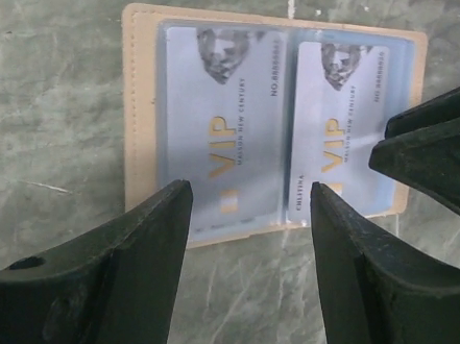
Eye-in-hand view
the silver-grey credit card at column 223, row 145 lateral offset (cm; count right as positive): -2.1
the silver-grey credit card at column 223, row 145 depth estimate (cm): 18.7
